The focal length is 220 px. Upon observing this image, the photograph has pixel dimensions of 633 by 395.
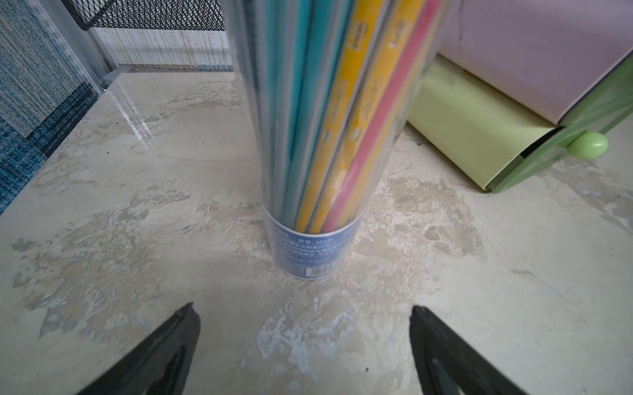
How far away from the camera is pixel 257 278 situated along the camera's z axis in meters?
0.17

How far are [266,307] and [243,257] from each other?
0.04 m

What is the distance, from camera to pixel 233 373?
0.13m

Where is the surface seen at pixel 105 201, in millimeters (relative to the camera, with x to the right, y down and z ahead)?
(-185, 9, 203)

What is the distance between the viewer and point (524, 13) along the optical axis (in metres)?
0.15

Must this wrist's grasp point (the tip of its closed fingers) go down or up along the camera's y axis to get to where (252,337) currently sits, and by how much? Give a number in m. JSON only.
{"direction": "down", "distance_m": 0.039}

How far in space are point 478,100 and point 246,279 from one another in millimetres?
238

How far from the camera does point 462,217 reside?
206mm

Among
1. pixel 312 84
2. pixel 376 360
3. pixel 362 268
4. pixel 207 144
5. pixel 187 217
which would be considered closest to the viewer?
pixel 312 84

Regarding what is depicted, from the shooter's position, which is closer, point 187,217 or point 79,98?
point 187,217

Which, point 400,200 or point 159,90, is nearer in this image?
point 400,200

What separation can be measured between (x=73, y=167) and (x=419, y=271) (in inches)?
13.51

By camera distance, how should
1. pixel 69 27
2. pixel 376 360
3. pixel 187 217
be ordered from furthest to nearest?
pixel 69 27, pixel 187 217, pixel 376 360

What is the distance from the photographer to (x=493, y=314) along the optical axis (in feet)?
0.52

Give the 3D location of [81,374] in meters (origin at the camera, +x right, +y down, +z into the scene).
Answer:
(-0.133, 0.102, 0.131)

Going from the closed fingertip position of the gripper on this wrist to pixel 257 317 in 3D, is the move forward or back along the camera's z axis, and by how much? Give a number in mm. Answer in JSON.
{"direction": "forward", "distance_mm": 56}

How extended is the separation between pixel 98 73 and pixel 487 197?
0.55 metres

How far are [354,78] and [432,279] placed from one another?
16.7cm

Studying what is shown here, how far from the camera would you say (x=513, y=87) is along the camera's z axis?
16.4 cm

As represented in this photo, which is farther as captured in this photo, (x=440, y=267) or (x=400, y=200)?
(x=400, y=200)

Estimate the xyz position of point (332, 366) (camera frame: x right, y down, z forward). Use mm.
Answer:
(16, 102, 137)

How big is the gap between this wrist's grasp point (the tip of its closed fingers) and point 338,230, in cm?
4.2

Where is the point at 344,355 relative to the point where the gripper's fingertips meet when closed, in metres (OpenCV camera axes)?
(0.024, 0.048, 0.046)

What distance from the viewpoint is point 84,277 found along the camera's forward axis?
0.16 metres

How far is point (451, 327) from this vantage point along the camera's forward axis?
153 millimetres

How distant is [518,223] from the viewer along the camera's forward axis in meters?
0.20

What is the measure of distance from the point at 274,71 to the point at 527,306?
0.23 m
